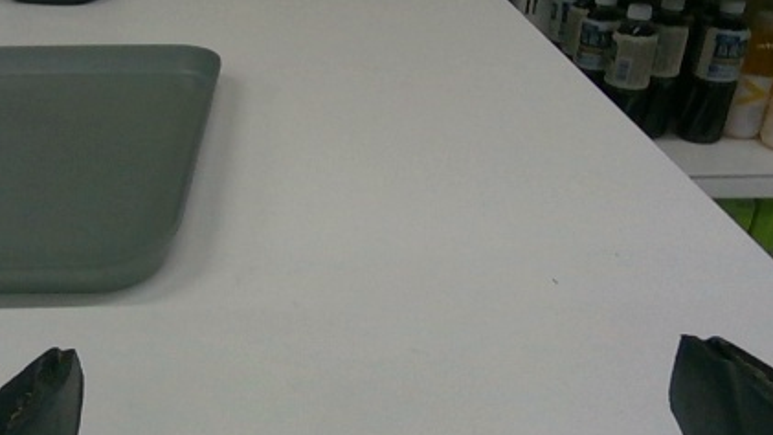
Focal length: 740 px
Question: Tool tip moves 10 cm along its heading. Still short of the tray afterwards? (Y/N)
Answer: Y

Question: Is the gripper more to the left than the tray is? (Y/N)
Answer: N

